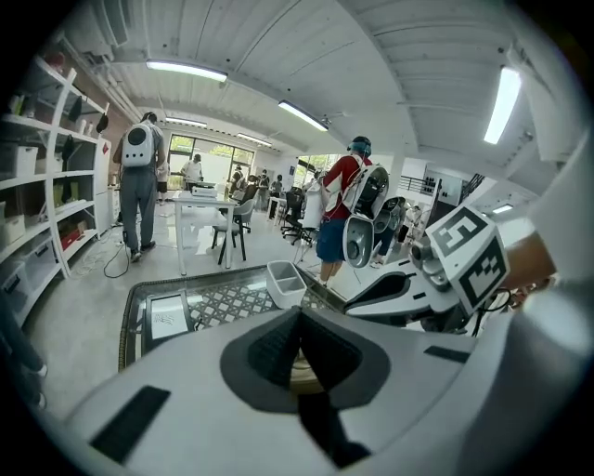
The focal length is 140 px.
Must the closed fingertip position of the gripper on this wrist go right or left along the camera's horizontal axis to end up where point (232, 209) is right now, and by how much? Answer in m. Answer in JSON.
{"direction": "left", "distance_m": 0.655}

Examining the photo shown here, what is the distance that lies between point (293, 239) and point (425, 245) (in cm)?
300.3

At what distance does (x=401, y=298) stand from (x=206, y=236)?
8.864 ft

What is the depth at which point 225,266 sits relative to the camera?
159.3cm

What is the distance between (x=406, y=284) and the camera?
13.6cm

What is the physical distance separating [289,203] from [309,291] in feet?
9.205

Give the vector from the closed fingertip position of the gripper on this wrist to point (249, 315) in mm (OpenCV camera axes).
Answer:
(-137, 156, 232)

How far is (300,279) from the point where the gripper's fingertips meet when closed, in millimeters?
335

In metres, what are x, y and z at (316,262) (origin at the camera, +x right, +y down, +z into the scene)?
(0.329, 0.404, 2.325)

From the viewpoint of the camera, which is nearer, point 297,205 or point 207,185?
point 207,185

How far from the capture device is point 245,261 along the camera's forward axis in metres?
1.820

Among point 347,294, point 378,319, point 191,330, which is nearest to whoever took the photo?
point 378,319

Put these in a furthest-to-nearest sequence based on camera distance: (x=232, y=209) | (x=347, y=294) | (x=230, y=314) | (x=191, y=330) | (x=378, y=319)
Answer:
(x=347, y=294), (x=232, y=209), (x=230, y=314), (x=191, y=330), (x=378, y=319)

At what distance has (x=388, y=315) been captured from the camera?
127 mm

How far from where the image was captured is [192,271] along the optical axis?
4.333 ft

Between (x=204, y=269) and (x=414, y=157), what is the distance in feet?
14.638

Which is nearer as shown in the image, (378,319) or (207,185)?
(378,319)

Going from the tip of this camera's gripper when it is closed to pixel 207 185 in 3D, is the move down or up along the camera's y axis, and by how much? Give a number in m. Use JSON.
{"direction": "up", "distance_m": 0.645}

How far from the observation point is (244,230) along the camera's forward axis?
295.5 cm

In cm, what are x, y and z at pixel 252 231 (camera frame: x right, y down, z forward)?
(-97.1, -17.2, 303.5)

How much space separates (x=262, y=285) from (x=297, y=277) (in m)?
0.132

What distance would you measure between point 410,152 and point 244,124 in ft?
14.302

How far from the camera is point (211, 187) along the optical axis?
1.343m

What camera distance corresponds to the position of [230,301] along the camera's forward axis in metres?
0.367

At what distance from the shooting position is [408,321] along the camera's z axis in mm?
116

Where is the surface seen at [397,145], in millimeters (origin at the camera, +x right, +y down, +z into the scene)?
(2361, -2179, 2484)

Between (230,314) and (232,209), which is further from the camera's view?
(232,209)
